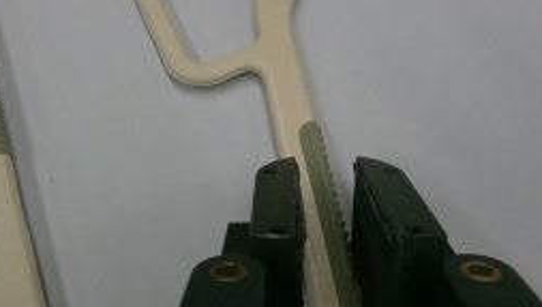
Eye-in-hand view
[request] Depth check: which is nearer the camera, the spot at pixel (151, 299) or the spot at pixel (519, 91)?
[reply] the spot at pixel (151, 299)
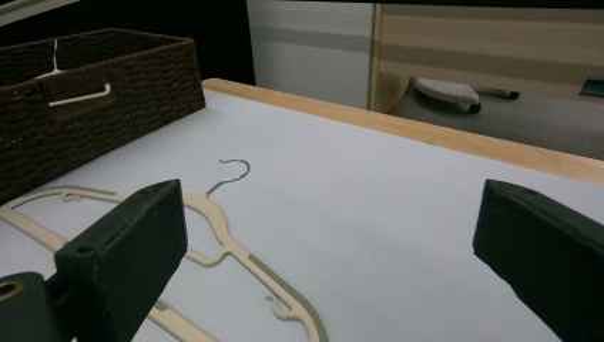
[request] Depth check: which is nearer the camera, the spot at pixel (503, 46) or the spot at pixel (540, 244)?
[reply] the spot at pixel (540, 244)
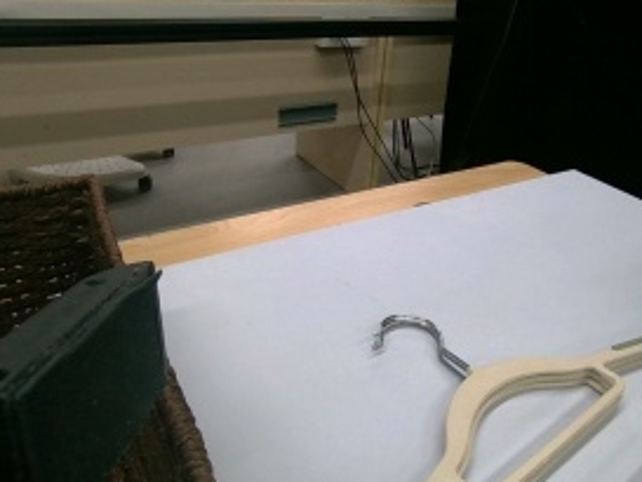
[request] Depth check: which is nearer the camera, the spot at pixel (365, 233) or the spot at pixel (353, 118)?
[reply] the spot at pixel (365, 233)
